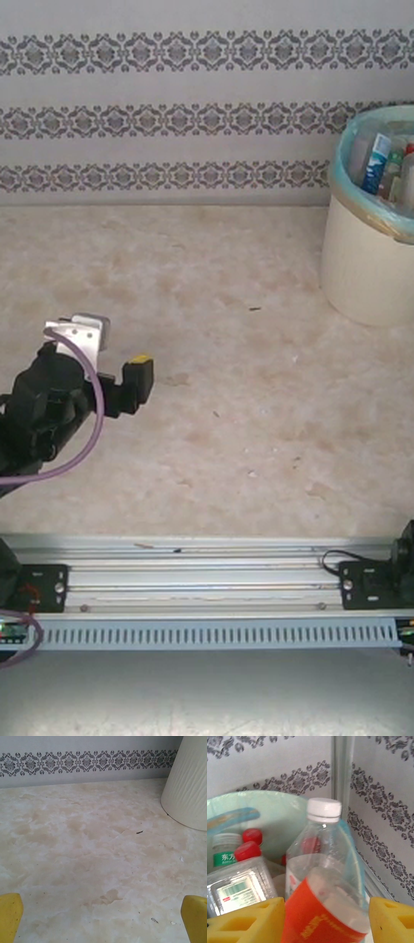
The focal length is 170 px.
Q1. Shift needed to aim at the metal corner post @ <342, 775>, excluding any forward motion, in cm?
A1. Right 4.0 cm / up 4.0 cm.

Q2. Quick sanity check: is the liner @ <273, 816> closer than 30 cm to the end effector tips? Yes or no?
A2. Yes.

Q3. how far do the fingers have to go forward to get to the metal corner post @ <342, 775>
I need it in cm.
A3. 35.7 cm.

